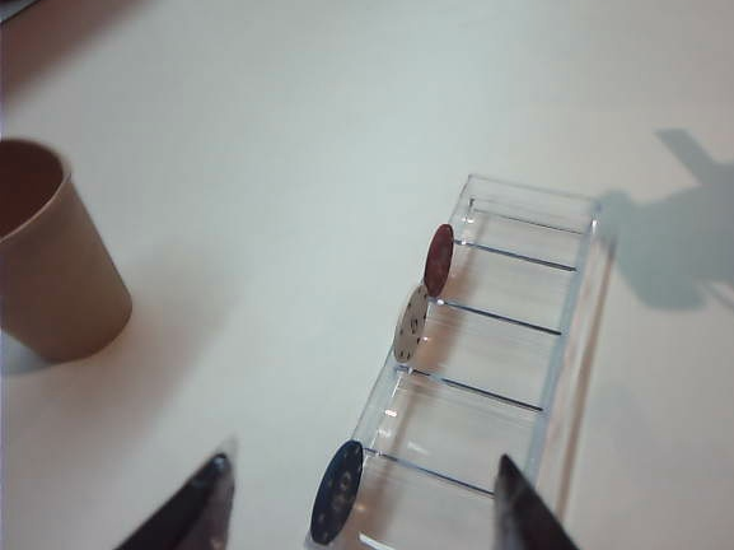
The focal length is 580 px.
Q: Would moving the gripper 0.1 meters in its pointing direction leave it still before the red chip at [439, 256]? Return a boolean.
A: true
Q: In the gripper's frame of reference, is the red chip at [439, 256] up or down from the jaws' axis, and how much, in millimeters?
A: 67 millimeters down
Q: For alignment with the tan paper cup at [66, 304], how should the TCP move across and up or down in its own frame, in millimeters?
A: 152 millimeters to the left; 73 millimeters down
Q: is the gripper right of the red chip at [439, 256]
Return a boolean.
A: false
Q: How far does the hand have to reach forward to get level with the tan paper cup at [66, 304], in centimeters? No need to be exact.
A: 15 centimeters
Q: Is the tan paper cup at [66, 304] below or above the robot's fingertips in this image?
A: above
